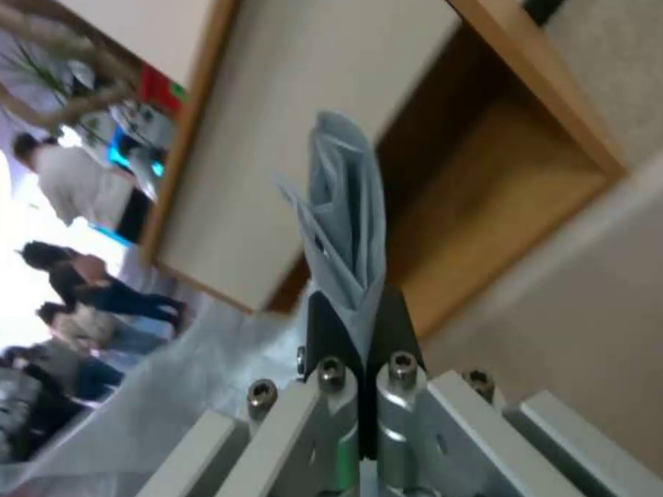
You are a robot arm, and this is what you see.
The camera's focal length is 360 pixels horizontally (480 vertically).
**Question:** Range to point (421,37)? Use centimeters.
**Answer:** about 29.0 centimeters

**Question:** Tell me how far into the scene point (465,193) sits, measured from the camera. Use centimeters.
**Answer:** about 54.6 centimeters

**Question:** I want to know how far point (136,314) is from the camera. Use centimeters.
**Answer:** about 295.8 centimeters

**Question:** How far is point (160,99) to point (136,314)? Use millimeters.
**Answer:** about 2539 millimeters

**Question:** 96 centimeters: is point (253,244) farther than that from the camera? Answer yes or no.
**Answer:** no

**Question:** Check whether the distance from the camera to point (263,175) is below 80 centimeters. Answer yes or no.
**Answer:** yes

